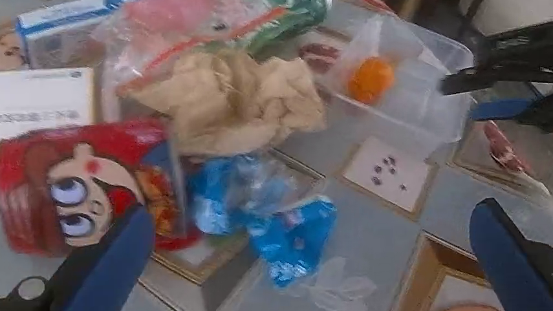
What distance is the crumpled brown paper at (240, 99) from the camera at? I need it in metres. 0.250 m
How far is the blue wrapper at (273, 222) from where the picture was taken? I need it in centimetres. 20.9 cm
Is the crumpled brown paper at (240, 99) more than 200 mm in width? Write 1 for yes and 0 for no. 0
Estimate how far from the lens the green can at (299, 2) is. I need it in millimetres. 361 mm
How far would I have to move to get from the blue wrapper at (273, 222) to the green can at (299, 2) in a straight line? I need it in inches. 8.6 in
